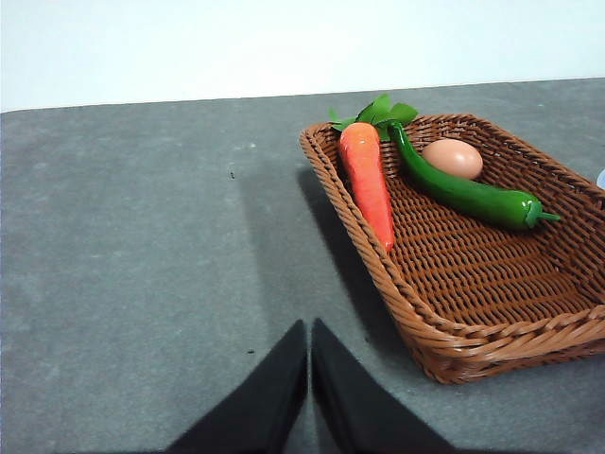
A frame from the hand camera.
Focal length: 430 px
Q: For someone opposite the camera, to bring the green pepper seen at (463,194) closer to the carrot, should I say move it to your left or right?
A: Right.
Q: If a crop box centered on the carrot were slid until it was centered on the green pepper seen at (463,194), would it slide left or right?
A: Right.
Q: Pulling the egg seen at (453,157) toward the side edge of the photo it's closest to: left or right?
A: Right.
